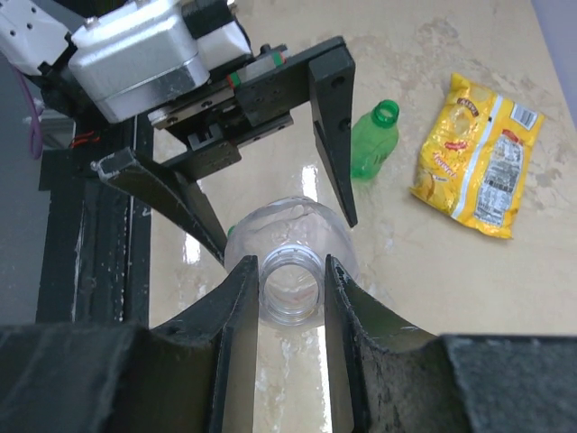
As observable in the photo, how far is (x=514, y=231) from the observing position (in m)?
0.539

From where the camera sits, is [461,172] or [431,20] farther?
[431,20]

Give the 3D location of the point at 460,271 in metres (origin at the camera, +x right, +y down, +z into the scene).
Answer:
(0.241, 0.072, 0.517)

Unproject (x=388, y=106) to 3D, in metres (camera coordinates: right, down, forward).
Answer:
(0.107, -0.134, 0.411)

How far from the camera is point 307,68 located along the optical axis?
0.596 ft

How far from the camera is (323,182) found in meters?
0.546

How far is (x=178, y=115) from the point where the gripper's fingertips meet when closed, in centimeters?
10.5

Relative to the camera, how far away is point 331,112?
19.7 cm

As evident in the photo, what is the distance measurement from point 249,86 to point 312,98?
38 mm

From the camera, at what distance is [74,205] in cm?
51.1

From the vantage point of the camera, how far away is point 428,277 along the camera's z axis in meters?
0.513

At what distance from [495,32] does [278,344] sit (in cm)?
67.0

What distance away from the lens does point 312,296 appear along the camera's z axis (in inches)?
6.24

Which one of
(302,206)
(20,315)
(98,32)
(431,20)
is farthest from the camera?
(431,20)

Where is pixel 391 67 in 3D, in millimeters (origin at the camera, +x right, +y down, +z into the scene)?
(167, -269, 614)

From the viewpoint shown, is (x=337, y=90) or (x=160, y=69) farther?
(x=337, y=90)

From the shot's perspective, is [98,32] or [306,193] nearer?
[98,32]

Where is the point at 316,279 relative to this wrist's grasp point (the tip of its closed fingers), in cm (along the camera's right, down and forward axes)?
(1.0, 0.7, 0.3)

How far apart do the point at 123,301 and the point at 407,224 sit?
0.421m

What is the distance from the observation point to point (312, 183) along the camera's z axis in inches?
21.46

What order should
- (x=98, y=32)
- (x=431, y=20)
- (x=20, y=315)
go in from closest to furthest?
(x=98, y=32) < (x=20, y=315) < (x=431, y=20)

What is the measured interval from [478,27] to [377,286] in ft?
1.719

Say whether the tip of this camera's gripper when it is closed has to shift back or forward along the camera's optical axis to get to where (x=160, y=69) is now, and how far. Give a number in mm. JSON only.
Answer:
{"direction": "back", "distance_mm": 26}

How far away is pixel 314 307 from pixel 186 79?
0.352 ft

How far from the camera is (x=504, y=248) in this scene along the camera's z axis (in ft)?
1.738

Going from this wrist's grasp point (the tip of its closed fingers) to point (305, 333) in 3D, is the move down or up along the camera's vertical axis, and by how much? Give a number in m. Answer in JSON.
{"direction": "down", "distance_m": 0.133}

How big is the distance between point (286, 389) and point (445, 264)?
0.938 ft
